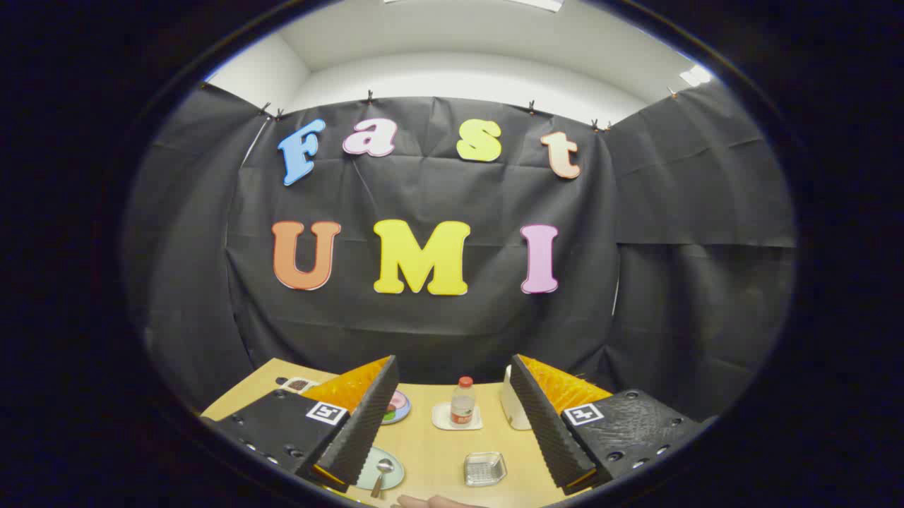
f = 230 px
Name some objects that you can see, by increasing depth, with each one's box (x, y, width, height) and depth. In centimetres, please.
- clear bottle with red cap: [450, 376, 25, 51]; 41.9 cm
- white box: [500, 365, 32, 65]; 44.5 cm
- white tray: [432, 402, 51, 28]; 52.6 cm
- colorful round plate: [381, 390, 30, 35]; 55.7 cm
- blue letter: [278, 119, 48, 67]; 72.3 cm
- orange letter: [272, 222, 69, 68]; 72.9 cm
- pink letter: [343, 119, 55, 38]; 78.3 cm
- yellow letter: [374, 219, 96, 77]; 81.1 cm
- pink letter: [521, 224, 37, 70]; 83.6 cm
- yellow letter: [456, 119, 46, 43]; 84.0 cm
- black curtain: [226, 97, 392, 287]; 84.4 cm
- orange letter: [540, 132, 41, 47]; 86.2 cm

